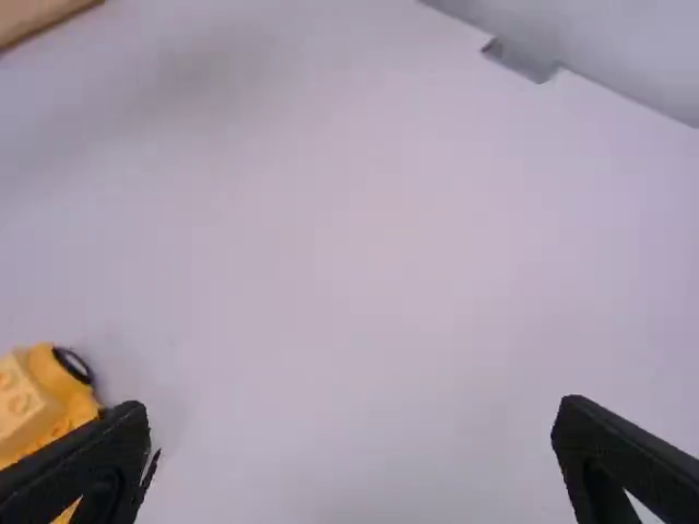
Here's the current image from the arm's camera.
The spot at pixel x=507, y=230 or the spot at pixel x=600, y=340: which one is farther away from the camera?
spot at pixel x=507, y=230
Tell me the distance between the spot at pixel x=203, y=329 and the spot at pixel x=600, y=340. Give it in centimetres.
23.5
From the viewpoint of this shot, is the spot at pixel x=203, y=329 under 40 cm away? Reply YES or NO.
YES
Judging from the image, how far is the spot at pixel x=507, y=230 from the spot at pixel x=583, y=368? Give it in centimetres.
9.8
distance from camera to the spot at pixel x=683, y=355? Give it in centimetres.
24.5
